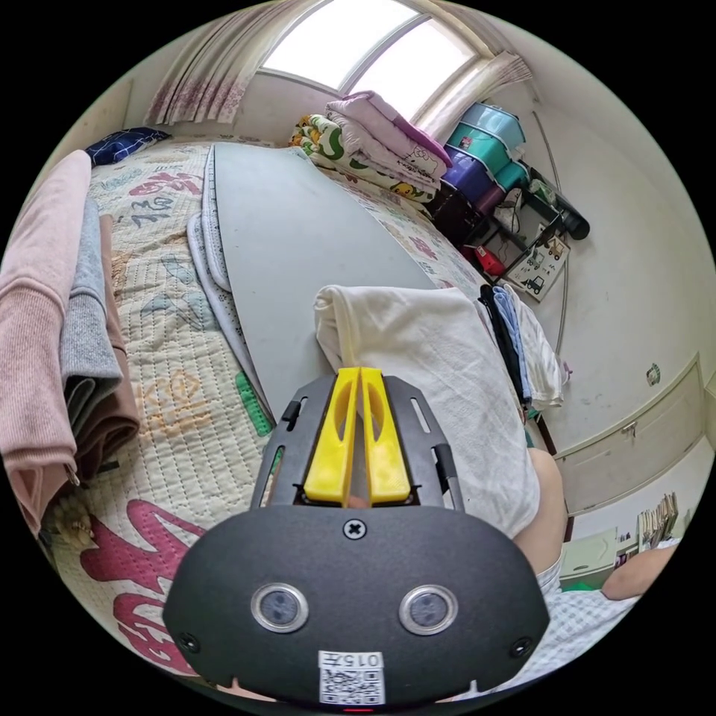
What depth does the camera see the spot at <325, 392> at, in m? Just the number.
0.10

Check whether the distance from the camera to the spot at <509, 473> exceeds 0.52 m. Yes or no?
no

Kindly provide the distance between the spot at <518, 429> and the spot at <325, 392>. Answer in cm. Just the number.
34

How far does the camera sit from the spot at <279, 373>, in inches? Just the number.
8

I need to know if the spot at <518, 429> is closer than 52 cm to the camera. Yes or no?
yes

